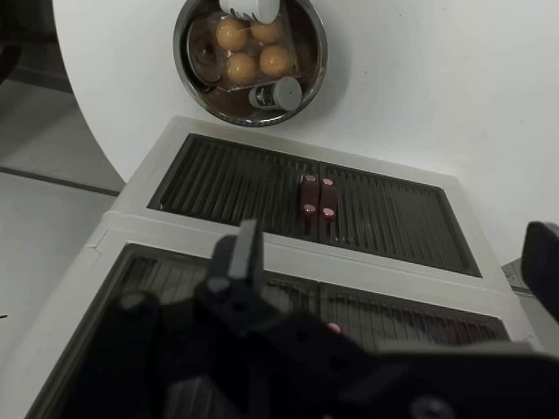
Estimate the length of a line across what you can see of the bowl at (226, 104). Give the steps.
True size ≈ 19.9 cm
Edges: (174, 48), (327, 48)
Size in pixels = 327 - 174 = 153 px
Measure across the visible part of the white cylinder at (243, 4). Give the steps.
True size ≈ 7.7 cm
Edges: (219, 4), (279, 4)
Size in pixels = 279 - 219 = 60 px
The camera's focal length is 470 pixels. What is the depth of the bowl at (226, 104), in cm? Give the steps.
Distance from the camera = focal length · true size / size in pixels = 470 · 19.9 / 153 = 61.1 cm
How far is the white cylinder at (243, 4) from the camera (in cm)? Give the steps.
Distance from the camera = focal length · true size / size in pixels = 470 · 7.7 / 60 = 60.3 cm
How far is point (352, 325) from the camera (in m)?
0.449
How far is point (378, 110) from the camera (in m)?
0.715
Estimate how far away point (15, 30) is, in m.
1.023
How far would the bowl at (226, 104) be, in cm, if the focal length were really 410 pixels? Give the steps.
Distance from the camera = focal length · true size / size in pixels = 410 · 19.9 / 153 = 53.3 cm
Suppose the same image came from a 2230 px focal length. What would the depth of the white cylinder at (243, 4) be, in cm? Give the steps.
Distance from the camera = focal length · true size / size in pixels = 2230 · 7.7 / 60 = 286.2 cm
